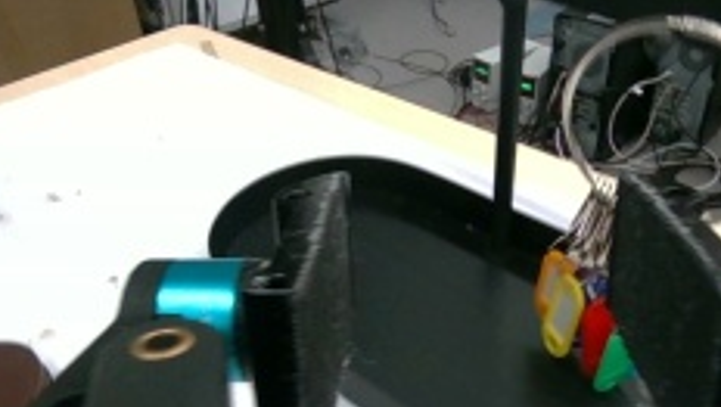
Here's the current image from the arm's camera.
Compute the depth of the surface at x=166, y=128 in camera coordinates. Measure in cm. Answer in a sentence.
The estimated depth of the surface at x=166, y=128 from the camera is 58.9 cm.
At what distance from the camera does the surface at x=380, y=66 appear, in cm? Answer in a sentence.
The depth of the surface at x=380, y=66 is 228.6 cm.
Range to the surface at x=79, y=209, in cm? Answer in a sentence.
From where the picture was taken, the surface at x=79, y=209 is about 49.7 cm away.
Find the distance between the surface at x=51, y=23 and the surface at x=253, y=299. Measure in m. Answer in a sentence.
Going straight from the surface at x=51, y=23 to the surface at x=253, y=299 covers 2.091 m.
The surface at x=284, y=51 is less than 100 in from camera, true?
Yes.
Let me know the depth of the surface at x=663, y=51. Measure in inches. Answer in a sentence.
The surface at x=663, y=51 appears at a camera distance of 64.5 in.
